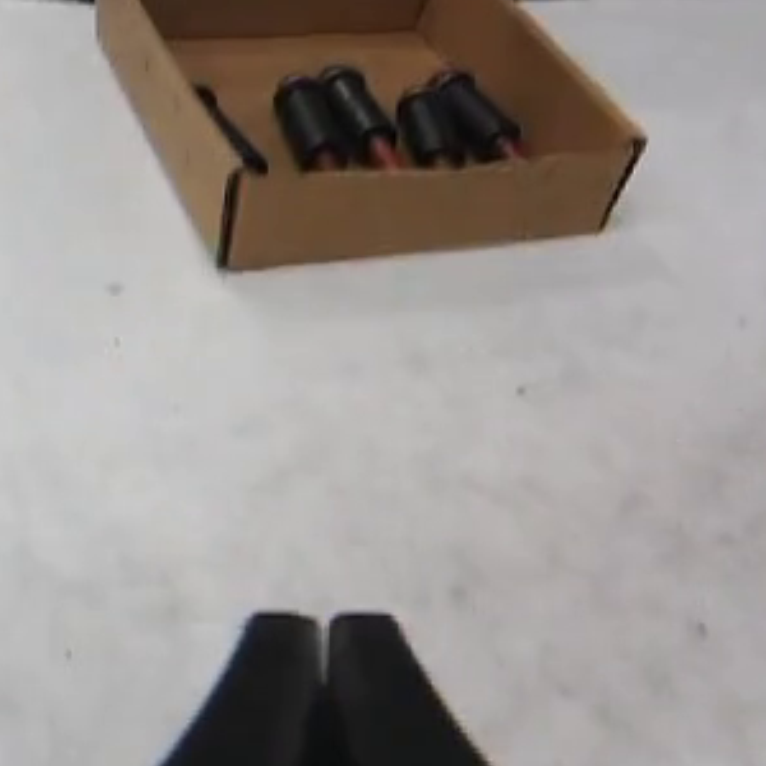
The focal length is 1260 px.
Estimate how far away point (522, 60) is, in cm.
48.8
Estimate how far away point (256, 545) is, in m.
0.317
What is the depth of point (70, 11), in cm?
50.7
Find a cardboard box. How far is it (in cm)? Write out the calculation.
Position in the image: (412, 228)
Endpoints: (133, 106), (608, 99)
Apparent size = √((608 − 133)² + (106 − 99)²) = 475 px
True size ≈ 16.9 cm
Depth = focal length × true size ÷ apparent size = 1260 × 16.9 ÷ 475 = 44.8 cm
